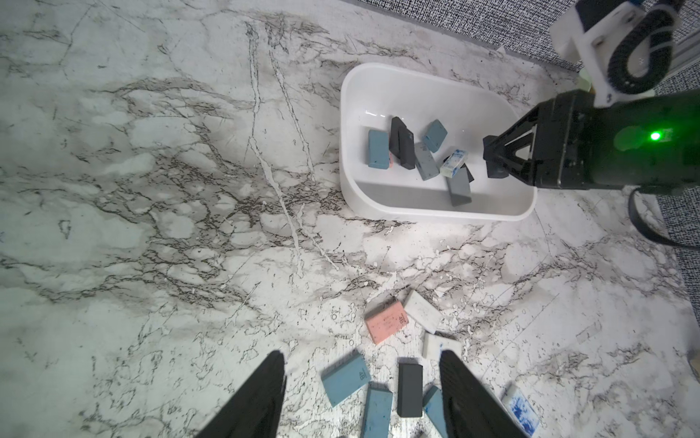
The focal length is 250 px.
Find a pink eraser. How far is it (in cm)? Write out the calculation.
Position in the image: (390, 320)
Opposite edges: (369, 333), (405, 312)
Span in the image = √((405 − 369)² + (333 − 312)²) = 42 px
Real span ≈ 4.4 cm
Distance from the camera = focal length × real span / span in the image = 250 × 4.4 / 42 = 26.2 cm
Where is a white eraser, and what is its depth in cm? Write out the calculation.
Position in the image: (419, 309)
Opposite edges: (406, 298), (438, 325)
Span in the image = √((438 − 406)² + (325 − 298)²) = 42 px
Real span ≈ 4.6 cm
Distance from the camera = focal length × real span / span in the image = 250 × 4.6 / 42 = 27.4 cm
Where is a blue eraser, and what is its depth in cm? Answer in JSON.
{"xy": [346, 379], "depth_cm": 23.3}
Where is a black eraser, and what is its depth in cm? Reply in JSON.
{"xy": [409, 408], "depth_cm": 24.3}
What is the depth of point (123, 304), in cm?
20.4
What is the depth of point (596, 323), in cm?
35.6
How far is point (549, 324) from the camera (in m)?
0.330
